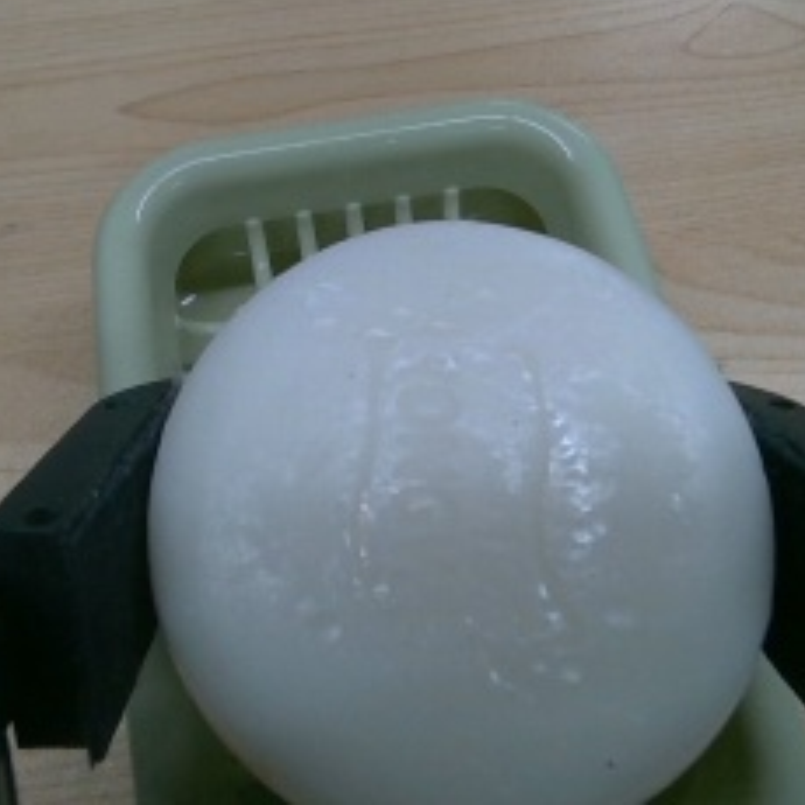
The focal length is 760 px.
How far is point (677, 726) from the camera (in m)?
0.067
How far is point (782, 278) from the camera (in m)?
0.152
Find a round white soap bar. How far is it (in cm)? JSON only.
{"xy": [463, 565], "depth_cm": 6.6}
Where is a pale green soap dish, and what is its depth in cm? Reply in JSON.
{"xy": [239, 201], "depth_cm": 12.7}
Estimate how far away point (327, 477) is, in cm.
6.9
